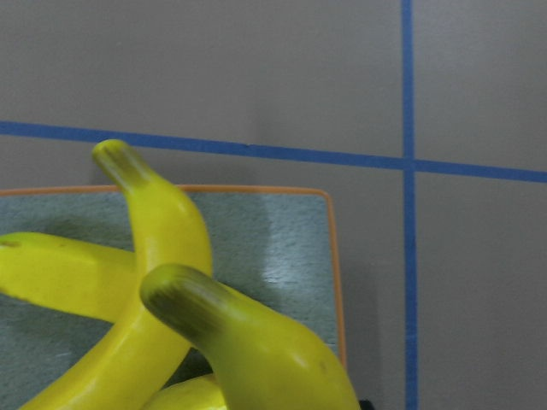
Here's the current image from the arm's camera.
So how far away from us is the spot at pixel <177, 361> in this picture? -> 0.179 meters
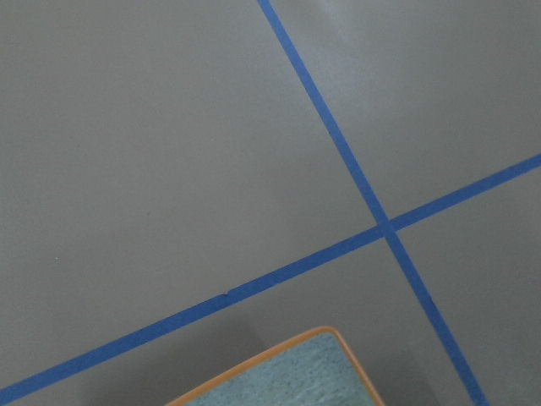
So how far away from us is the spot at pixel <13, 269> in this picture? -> 0.281 meters
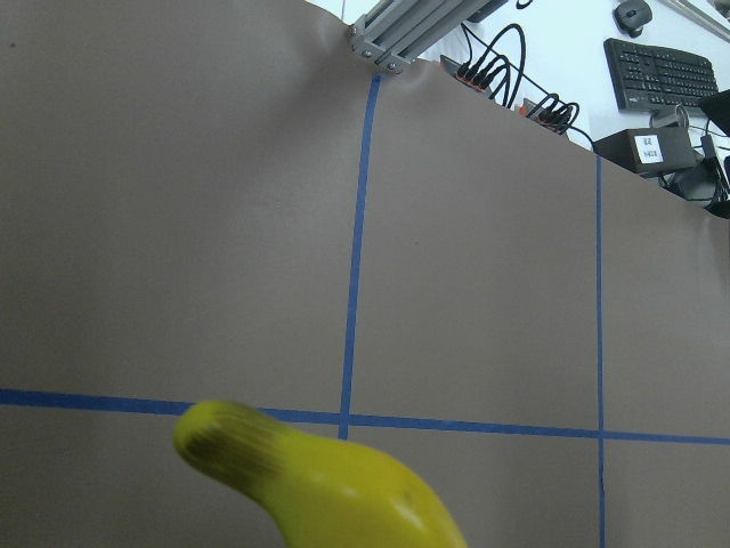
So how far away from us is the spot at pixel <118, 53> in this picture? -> 0.425 meters
